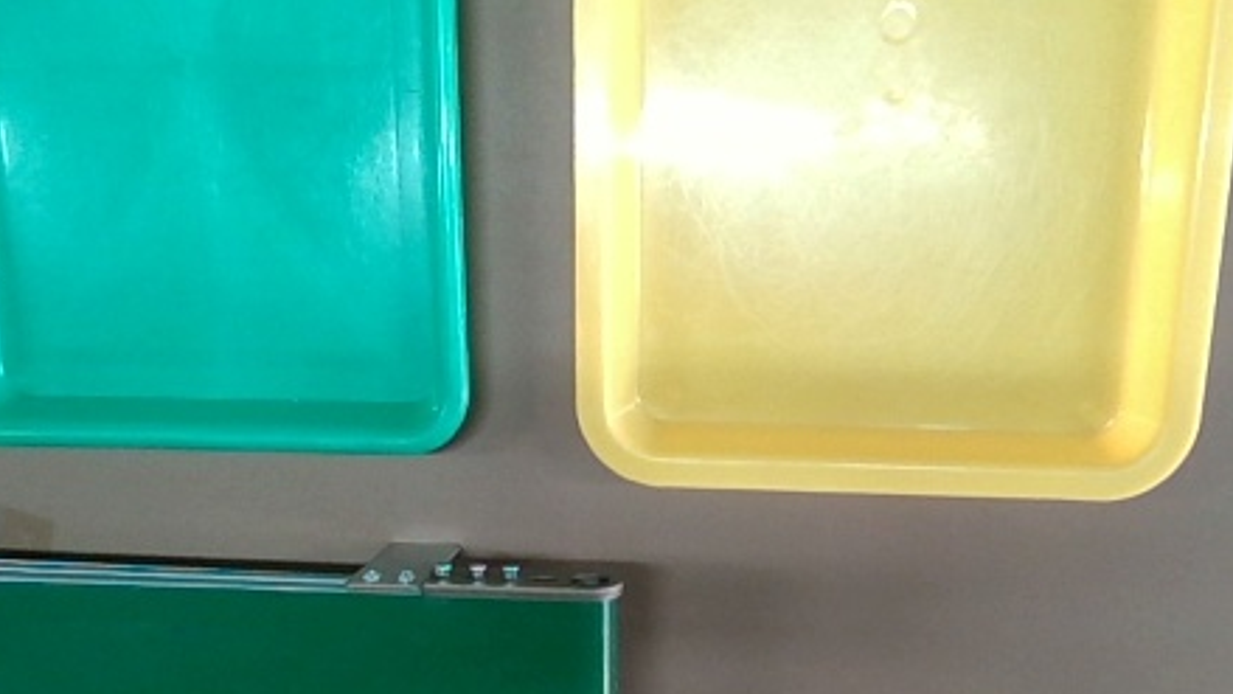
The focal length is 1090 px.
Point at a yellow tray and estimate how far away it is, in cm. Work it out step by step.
Pixel: (914, 63)
Edge pixels: (579, 158), (1228, 158)
Size in the image = 1228 − 579 = 649 px
Actual size ≈ 26.1 cm
Depth = focal length × actual size ÷ size in the image = 1090 × 26.1 ÷ 649 = 43.8 cm
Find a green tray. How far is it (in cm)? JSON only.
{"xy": [164, 35], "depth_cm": 47.4}
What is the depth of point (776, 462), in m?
0.474
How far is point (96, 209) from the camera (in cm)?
49.4
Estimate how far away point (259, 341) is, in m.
0.502
